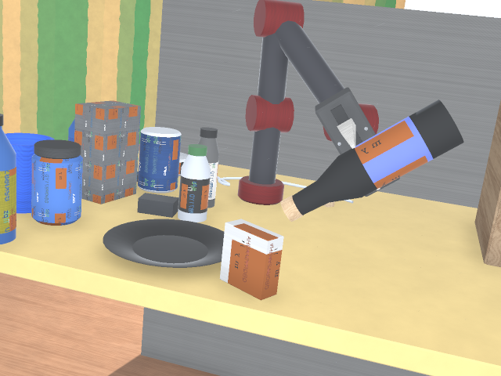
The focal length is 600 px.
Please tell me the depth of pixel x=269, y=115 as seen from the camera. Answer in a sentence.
The scene depth at pixel x=269, y=115 is 105.4 cm.

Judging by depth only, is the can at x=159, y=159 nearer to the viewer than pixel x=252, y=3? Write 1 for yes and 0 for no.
1

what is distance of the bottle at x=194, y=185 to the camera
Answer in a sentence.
The bottle at x=194, y=185 is at a depth of 94.3 cm.

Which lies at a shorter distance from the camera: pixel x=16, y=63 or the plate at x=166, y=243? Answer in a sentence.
Between pixel x=16, y=63 and the plate at x=166, y=243, the one that comes first in depth is the plate at x=166, y=243.

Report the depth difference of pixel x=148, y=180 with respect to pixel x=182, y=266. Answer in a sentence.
Depth-wise, pixel x=148, y=180 exceeds pixel x=182, y=266 by 34.0 cm.

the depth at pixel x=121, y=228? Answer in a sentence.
In this image, the depth of pixel x=121, y=228 is roughly 86.1 cm.

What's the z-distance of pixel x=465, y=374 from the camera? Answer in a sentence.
In camera coordinates, pixel x=465, y=374 has a depth of 63.5 cm.

